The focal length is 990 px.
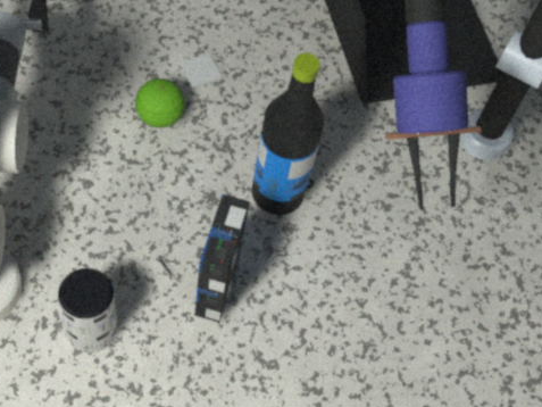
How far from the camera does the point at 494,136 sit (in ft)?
4.721

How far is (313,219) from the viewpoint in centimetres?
139.0

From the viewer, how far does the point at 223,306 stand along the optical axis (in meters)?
1.276

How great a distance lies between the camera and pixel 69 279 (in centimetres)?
117.7

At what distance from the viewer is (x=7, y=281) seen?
1.261 m

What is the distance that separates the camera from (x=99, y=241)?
134.0cm

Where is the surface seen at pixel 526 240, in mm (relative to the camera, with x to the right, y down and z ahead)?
(363, 52, 1410)

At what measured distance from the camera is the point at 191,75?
1.481 meters

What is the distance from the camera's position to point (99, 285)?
1.177 metres

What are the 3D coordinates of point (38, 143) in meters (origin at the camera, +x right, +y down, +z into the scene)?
(-0.331, -0.085, 1.403)

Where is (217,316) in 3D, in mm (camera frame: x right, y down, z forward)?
(-69, 147, 1284)

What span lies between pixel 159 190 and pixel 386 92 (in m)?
0.377

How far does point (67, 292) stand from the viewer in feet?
3.835
